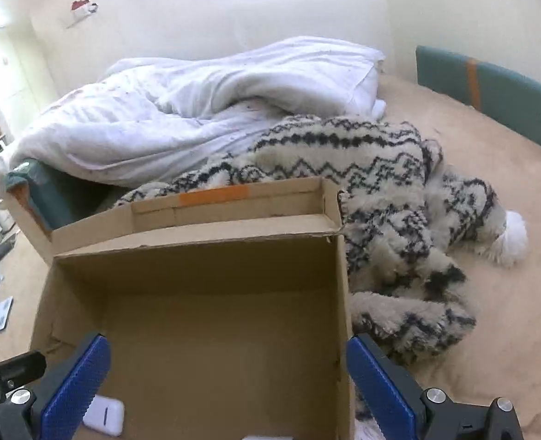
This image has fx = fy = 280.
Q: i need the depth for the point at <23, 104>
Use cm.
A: 217.8 cm, roughly.
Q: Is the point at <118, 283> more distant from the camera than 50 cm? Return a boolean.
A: false
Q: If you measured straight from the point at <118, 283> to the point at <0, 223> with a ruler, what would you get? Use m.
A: I'd say 2.865 m.
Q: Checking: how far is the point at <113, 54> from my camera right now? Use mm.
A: Roughly 1302 mm from the viewpoint.
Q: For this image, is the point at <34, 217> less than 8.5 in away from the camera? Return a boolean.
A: false
